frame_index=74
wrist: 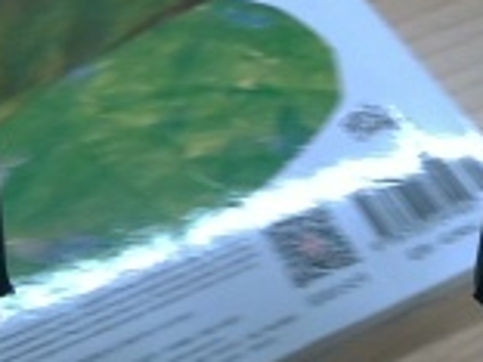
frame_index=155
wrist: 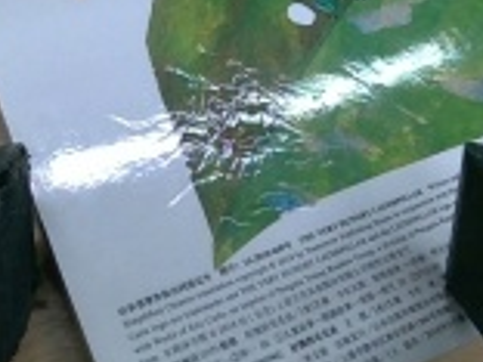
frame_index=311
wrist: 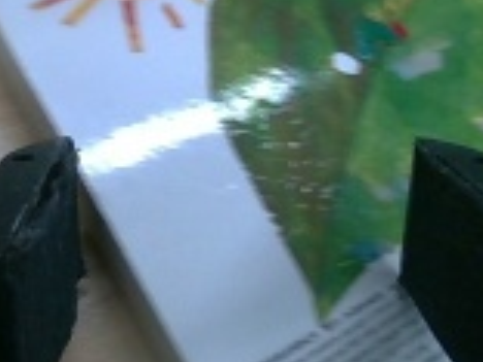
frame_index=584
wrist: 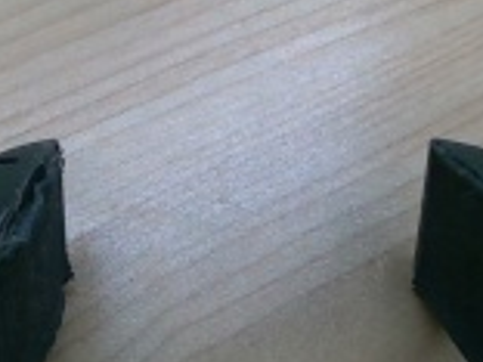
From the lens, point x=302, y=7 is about 13.7 cm away.
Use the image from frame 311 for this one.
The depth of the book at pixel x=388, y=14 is 13.8 cm.
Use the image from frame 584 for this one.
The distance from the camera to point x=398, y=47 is 13.4 cm.
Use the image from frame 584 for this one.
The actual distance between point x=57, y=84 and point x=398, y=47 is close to 6.6 cm.
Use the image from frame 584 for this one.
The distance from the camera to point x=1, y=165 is 8.3 cm.
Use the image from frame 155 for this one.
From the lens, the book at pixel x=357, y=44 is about 12.0 cm away.
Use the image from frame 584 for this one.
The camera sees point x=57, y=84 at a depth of 12.4 cm.
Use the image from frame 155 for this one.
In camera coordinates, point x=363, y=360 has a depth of 9.3 cm.
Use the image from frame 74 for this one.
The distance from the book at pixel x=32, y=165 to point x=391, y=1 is 11.7 cm.
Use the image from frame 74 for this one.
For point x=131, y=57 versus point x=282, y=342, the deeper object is point x=131, y=57.
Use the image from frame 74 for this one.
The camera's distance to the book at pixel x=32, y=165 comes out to 13.9 cm.
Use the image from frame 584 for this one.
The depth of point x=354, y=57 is 13.2 cm.
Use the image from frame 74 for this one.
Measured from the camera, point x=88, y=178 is 13.9 cm away.
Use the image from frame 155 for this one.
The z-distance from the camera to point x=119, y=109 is 10.1 cm.
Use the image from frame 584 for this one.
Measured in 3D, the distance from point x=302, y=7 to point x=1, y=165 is 7.6 cm.
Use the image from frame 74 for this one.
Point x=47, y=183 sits 13.7 cm from the camera.
